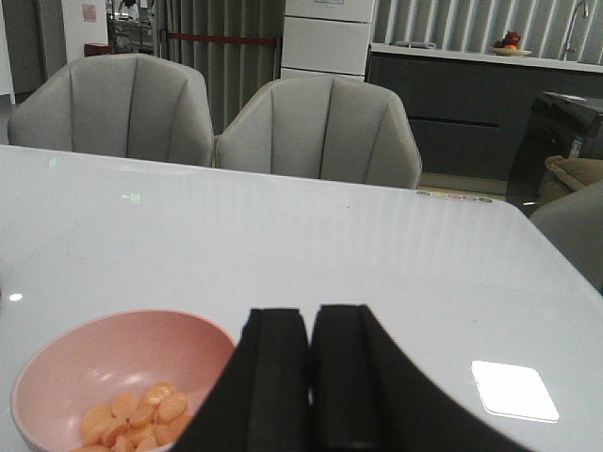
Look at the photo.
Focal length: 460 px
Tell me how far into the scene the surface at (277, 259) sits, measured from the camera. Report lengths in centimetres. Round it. 57 cm
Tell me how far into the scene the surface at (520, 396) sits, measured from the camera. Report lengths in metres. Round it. 0.39 m
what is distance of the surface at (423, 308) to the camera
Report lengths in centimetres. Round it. 50 cm
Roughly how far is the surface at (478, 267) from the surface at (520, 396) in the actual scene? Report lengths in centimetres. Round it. 24 cm
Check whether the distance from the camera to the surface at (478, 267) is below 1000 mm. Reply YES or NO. YES
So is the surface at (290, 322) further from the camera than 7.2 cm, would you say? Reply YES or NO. YES
